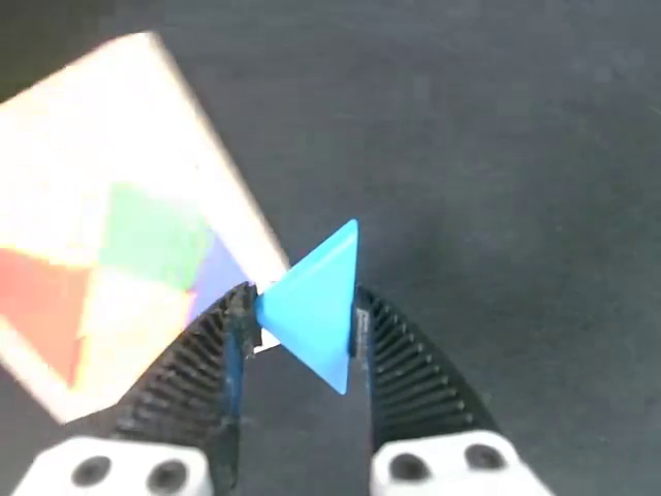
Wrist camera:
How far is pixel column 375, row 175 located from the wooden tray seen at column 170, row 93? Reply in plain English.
They're about 7.6 cm apart.

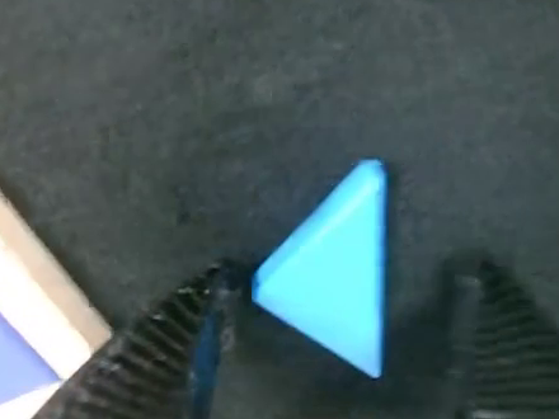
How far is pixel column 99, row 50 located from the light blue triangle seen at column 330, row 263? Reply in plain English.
They're about 5.6 cm apart.

